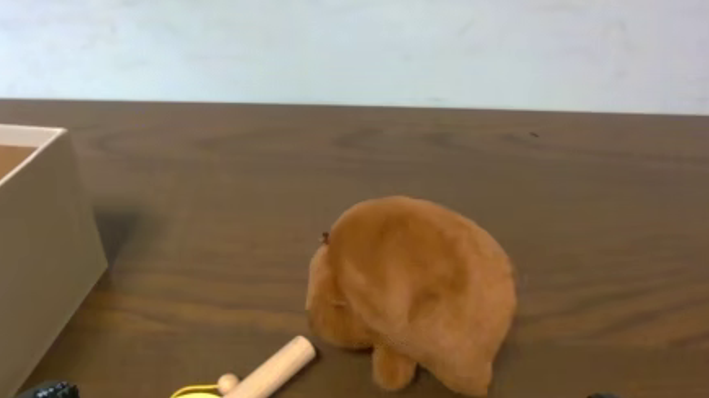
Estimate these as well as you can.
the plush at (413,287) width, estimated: 10.5 centimeters.
